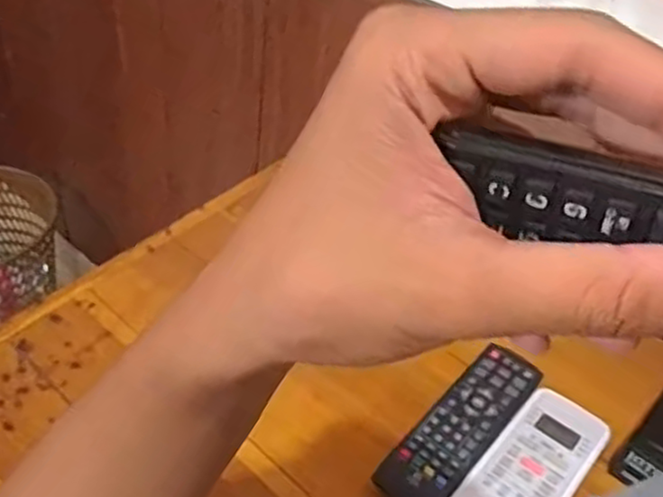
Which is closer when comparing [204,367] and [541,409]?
[204,367]

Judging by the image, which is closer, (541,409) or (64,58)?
(541,409)

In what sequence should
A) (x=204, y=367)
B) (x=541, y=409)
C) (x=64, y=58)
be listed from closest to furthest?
(x=204, y=367) < (x=541, y=409) < (x=64, y=58)

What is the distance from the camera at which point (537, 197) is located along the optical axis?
0.166m

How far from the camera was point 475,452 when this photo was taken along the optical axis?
1.488 ft

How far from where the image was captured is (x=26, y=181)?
4.753 ft

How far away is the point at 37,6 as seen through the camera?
132.2 centimetres

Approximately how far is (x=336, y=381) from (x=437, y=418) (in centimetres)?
8.4

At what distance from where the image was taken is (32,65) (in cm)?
138.2

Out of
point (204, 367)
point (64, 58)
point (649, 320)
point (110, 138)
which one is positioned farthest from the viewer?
point (110, 138)

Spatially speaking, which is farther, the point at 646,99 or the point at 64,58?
the point at 64,58

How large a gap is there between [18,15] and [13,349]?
0.999m

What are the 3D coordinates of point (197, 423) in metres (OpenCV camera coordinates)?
(-0.046, 0.060, 0.233)

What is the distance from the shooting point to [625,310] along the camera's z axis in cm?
15.2

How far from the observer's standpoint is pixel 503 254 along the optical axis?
0.160m

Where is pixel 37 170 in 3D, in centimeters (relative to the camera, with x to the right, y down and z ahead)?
(-64.8, -17.3, 147.5)

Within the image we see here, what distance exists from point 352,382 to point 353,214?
0.365 metres

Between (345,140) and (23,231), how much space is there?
1445 mm

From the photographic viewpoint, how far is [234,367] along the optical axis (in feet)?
0.650

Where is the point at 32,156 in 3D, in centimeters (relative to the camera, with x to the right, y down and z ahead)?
(-65.8, -20.3, 147.0)

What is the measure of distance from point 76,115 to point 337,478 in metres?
1.259

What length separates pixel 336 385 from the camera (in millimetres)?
515

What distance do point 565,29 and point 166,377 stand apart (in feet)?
0.494
